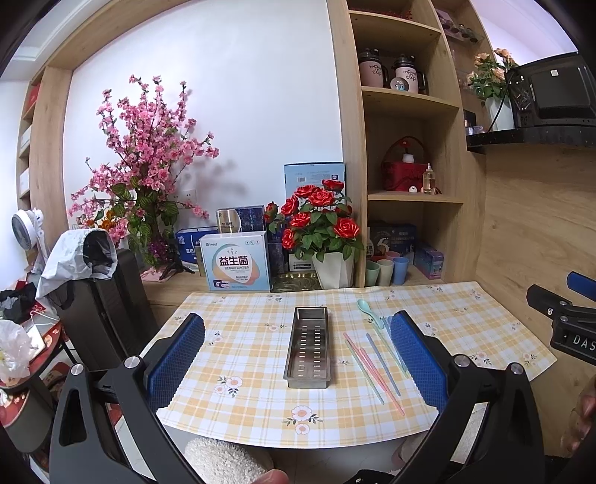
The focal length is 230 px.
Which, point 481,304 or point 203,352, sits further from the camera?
point 481,304

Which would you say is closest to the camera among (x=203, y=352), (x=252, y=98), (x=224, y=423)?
(x=224, y=423)

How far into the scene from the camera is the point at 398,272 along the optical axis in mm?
873

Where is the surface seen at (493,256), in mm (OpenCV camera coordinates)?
(774, 35, 656)

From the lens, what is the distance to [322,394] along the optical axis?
40.8 cm

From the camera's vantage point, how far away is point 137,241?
1.02 m

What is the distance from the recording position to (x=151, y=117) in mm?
765

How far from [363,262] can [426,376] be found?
73.8cm

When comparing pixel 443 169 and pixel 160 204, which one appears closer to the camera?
pixel 443 169

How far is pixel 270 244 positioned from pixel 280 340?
1.640ft

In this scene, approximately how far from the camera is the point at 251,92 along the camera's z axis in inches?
37.05

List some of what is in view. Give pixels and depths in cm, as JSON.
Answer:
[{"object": "steel tray", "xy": [308, 346], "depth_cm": 56.1}]

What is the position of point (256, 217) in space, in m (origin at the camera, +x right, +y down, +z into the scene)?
(-0.168, -0.128, 0.957)

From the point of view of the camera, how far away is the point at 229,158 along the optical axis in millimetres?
1057

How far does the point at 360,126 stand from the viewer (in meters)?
0.65

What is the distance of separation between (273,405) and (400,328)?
410mm

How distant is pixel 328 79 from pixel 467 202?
852 millimetres

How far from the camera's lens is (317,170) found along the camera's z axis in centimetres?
97.4
